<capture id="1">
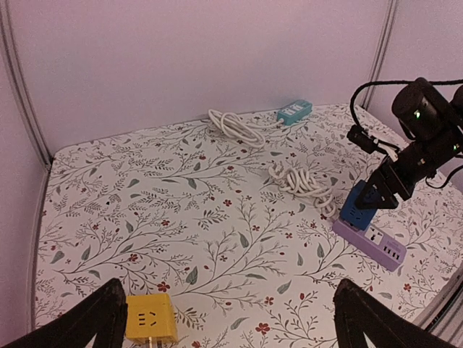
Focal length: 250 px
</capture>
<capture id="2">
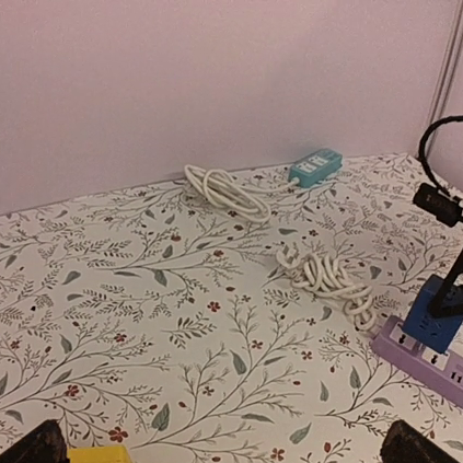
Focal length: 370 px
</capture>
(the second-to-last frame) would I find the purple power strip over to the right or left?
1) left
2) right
2
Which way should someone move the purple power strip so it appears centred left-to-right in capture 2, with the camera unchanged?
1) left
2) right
1
